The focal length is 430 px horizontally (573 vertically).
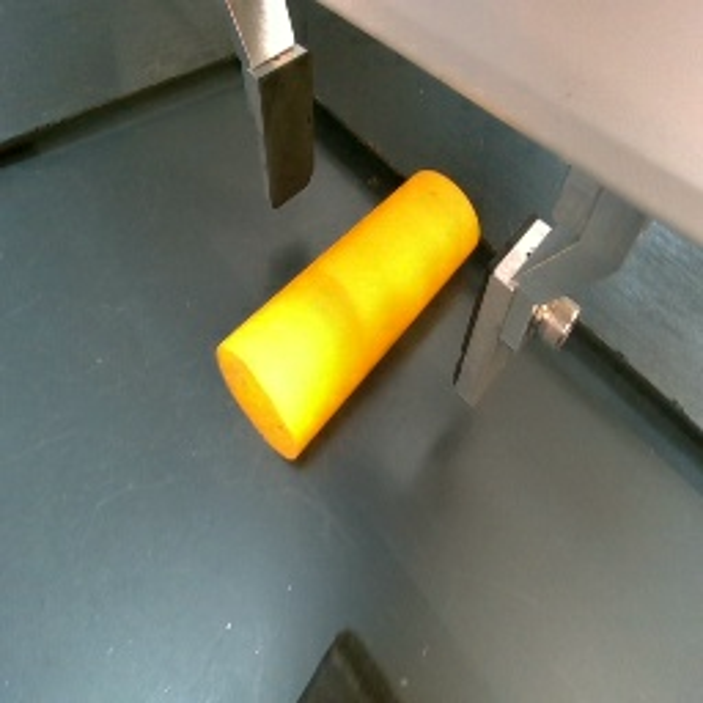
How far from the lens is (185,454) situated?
12.7 centimetres

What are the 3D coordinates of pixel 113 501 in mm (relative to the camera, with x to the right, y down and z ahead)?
(-64, 31, 119)

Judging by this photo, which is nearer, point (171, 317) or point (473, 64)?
point (473, 64)

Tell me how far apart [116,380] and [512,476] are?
127mm

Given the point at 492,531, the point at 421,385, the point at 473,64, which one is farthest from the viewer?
the point at 421,385

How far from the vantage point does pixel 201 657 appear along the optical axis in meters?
0.102

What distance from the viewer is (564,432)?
143 mm

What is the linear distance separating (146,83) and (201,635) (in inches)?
7.66

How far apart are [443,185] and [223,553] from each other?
0.123 metres

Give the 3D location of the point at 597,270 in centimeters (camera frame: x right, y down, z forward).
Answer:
(5.7, -1.4, 9.5)

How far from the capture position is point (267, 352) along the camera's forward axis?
0.387ft

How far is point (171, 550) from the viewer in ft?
0.373

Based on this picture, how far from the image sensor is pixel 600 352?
152mm

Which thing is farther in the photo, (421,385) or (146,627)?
(421,385)

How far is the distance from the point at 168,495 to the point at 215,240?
83 mm

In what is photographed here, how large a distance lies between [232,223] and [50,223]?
2.78 inches

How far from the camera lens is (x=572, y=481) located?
134 mm

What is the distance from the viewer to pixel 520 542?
12.3cm

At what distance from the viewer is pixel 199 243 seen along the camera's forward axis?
17.1 centimetres

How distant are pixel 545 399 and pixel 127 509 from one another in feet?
0.442

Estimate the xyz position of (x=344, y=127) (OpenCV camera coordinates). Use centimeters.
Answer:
(0.1, -8.1, 20.5)

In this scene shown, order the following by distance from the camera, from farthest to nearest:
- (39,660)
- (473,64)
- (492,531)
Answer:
(492,531), (39,660), (473,64)

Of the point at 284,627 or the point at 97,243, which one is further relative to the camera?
the point at 97,243
